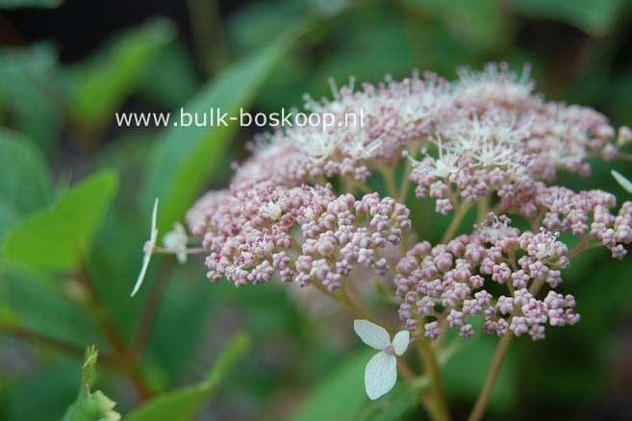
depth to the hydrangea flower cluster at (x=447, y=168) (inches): 8.1
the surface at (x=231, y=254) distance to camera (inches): 7.9
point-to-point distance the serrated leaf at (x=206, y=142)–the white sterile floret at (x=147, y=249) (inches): 1.8
